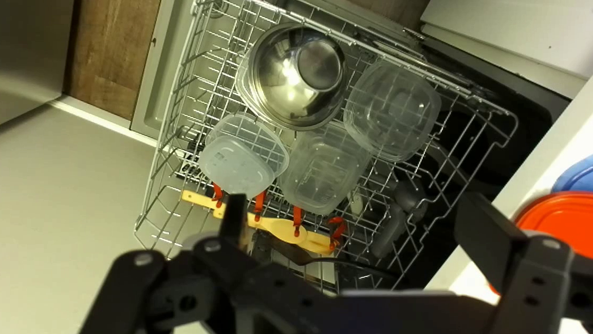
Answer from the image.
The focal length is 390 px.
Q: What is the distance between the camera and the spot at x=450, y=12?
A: roughly 92.6 centimetres
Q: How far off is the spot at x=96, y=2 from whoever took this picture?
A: roughly 138.1 centimetres
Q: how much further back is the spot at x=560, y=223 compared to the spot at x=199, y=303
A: roughly 29.1 centimetres
